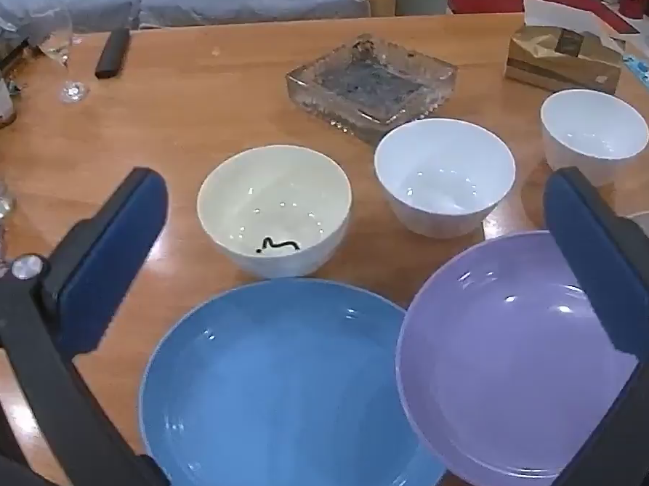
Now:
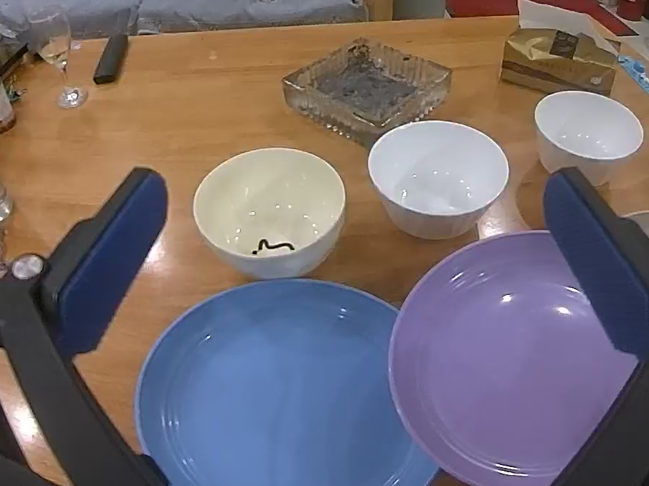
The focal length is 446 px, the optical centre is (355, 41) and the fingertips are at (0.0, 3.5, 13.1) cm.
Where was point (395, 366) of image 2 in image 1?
[402, 368]
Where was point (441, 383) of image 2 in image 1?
[448, 384]
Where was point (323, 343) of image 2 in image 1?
[327, 343]
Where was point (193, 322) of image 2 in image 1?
[197, 322]
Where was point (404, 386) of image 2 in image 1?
[412, 387]
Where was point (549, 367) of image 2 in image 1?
[554, 368]
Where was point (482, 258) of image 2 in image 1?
[488, 258]
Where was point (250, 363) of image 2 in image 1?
[252, 364]
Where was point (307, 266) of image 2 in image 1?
[312, 265]
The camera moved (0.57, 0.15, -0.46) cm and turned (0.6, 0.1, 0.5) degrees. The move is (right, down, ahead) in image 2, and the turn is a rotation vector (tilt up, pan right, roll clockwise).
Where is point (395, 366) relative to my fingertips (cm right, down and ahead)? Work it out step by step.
Same point in image 1: (402, 368)
Lens distortion: too large to triangulate
Depth ≈ 21.3 cm
Right of the camera ≈ 2.3 cm
Down from the camera ≈ 19.4 cm
From the fingertips = (right, down, depth) − fingertips = (2.3, 19.4, 21.3) − (0.0, 3.5, 13.1) = (2.3, 15.9, 8.2) cm
Between the fingers? no
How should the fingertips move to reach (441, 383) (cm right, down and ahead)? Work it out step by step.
Same point in image 1: (448, 384)
Lens distortion: too large to triangulate
Depth ≈ 22.5 cm
Right of the camera ≈ 5.6 cm
Down from the camera ≈ 22.4 cm
From the fingertips = (right, down, depth) − fingertips = (5.6, 22.4, 22.5) − (0.0, 3.5, 13.1) = (5.6, 18.9, 9.4) cm
Between the fingers? no
